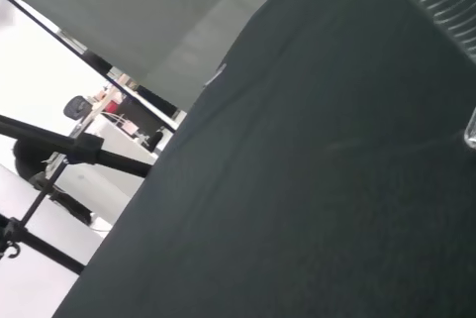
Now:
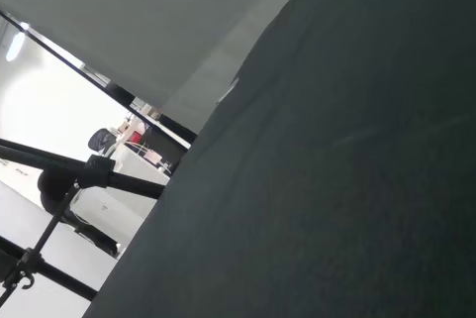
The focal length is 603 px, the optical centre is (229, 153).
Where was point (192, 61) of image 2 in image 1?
[174, 36]
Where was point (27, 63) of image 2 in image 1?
out of view
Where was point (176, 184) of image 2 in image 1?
[164, 167]
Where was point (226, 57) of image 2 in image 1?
[208, 34]
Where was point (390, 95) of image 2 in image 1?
[373, 111]
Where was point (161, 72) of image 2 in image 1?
[142, 45]
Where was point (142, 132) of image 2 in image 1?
[118, 101]
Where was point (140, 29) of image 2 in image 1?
[122, 0]
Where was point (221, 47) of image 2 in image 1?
[203, 23]
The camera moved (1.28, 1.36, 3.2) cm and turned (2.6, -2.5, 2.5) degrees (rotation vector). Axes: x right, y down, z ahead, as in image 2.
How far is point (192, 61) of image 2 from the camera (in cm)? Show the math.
Match in image 1: (174, 36)
Lens distortion: small
With the camera's turn undone = (174, 36) rotated by (-2.6, 2.5, -2.5) degrees = (196, 66)
Shift in y = 66 − 61 = 5 px, too small to triangulate
Estimated depth ≈ 234.2 cm
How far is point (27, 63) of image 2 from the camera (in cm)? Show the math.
Match in image 1: out of view, so can't triangulate
Estimated depth ≈ 669.8 cm
